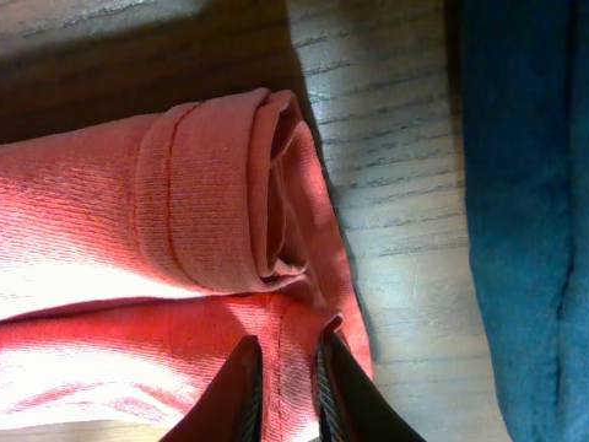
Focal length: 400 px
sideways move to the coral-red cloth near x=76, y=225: 3.3 centimeters left
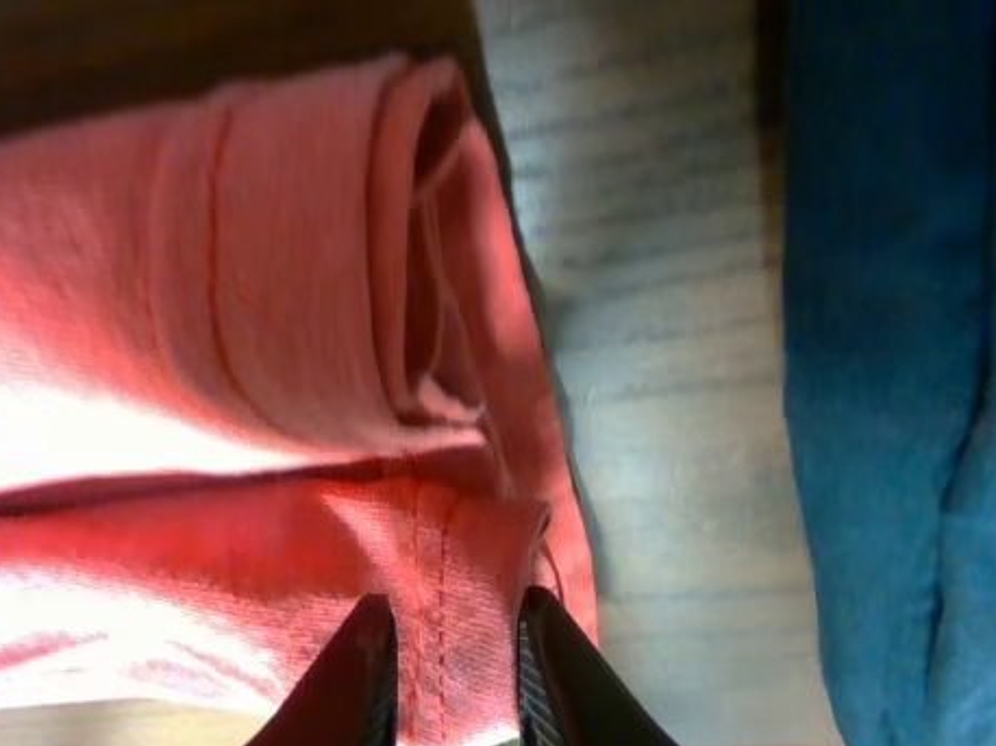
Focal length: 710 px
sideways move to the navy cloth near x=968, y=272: 4.5 centimeters right
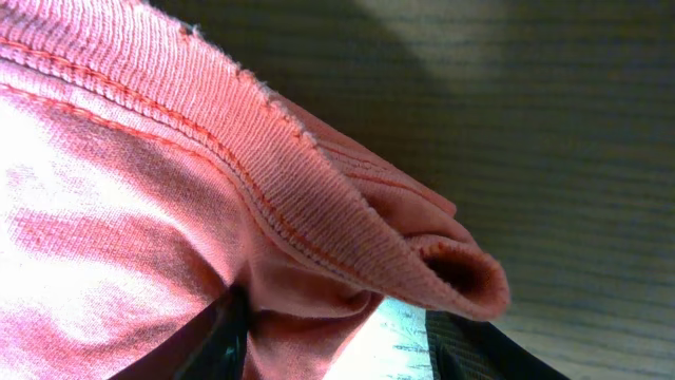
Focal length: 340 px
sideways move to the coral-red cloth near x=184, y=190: 4.1 centimeters left
